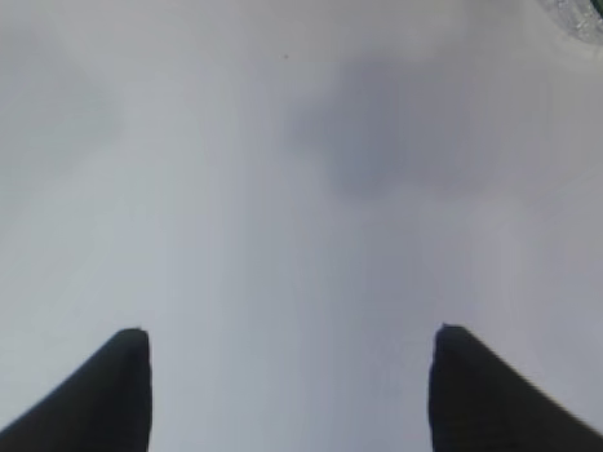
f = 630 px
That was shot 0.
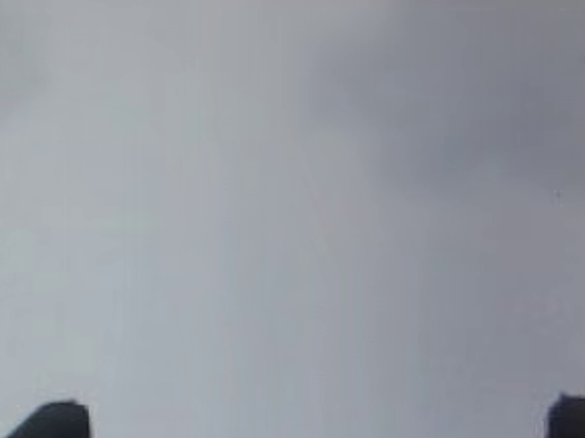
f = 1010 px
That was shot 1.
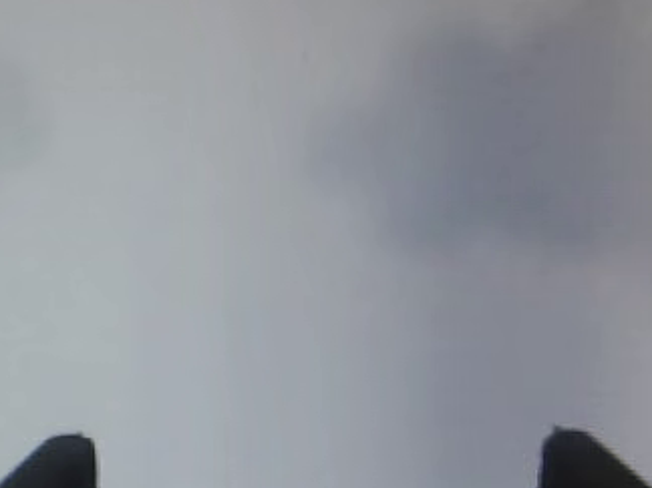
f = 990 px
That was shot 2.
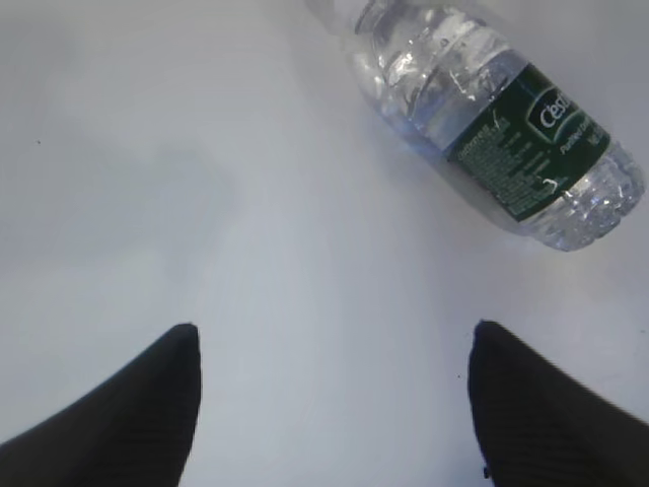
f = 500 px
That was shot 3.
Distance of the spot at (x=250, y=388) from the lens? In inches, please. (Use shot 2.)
About 11.5 inches
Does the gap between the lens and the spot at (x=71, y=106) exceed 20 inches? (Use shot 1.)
No
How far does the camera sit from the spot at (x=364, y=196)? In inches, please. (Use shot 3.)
About 11.3 inches
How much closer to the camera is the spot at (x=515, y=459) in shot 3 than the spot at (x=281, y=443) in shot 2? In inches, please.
7.8 inches
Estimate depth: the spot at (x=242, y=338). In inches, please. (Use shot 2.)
About 11.5 inches
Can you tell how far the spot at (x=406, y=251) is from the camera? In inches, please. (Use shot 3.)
About 11.3 inches
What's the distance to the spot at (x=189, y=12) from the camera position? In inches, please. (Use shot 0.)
About 10.5 inches
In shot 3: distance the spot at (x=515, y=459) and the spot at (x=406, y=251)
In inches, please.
About 7.7 inches
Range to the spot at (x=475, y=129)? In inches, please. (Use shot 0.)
About 11.3 inches
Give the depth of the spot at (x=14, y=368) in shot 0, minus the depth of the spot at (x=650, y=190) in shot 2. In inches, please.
-1.8 inches
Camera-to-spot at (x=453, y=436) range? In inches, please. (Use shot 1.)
About 11.2 inches
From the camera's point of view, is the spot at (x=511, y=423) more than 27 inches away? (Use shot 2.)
No
